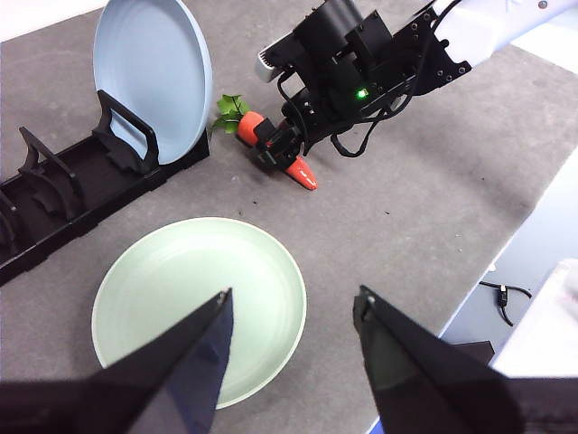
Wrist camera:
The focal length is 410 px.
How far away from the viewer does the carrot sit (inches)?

From the lens, the carrot is about 20.8 inches away.

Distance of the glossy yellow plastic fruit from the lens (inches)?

I can't see the glossy yellow plastic fruit here.

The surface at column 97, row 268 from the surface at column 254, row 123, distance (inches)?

The surface at column 97, row 268 and the surface at column 254, row 123 are 10.5 inches apart.

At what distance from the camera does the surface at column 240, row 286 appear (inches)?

In this image, the depth of the surface at column 240, row 286 is roughly 17.2 inches.

